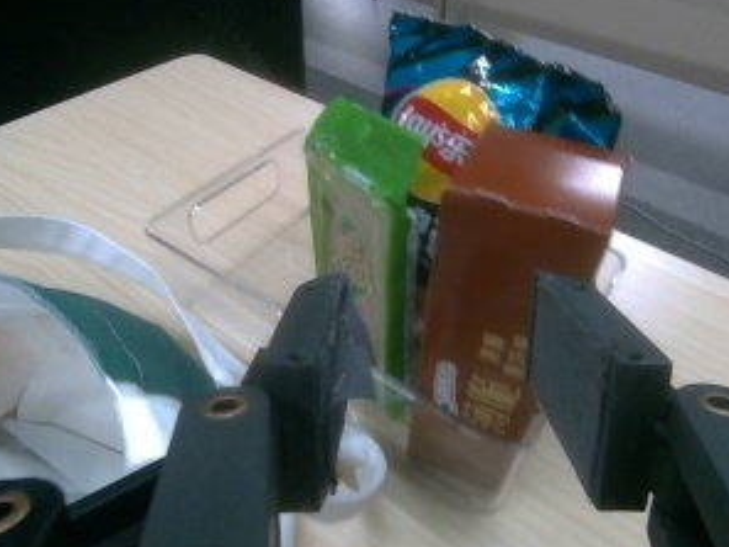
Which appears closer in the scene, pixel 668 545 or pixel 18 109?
pixel 668 545

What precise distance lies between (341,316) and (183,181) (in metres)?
0.440

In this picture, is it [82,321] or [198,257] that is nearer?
[82,321]

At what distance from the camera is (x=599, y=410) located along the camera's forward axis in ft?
0.237

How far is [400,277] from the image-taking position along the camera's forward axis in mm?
254

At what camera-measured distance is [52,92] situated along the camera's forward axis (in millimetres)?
1260

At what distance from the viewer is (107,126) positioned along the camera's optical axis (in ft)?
1.834

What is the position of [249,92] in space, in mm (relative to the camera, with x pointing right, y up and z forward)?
(-128, 204, 612)

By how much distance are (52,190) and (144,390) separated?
0.387m

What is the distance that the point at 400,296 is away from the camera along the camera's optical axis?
0.854 ft

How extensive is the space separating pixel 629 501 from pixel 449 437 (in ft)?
0.617

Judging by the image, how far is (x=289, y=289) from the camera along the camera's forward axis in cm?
40.0

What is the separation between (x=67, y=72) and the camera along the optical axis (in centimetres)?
126.1

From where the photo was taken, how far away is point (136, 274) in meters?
0.345

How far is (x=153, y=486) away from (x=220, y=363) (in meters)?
0.285

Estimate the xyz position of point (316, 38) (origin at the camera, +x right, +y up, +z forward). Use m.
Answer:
(-0.192, 0.953, 2.189)

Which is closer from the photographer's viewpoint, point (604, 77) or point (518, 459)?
point (518, 459)

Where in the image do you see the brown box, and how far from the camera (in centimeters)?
(508, 284), 17.9 centimeters
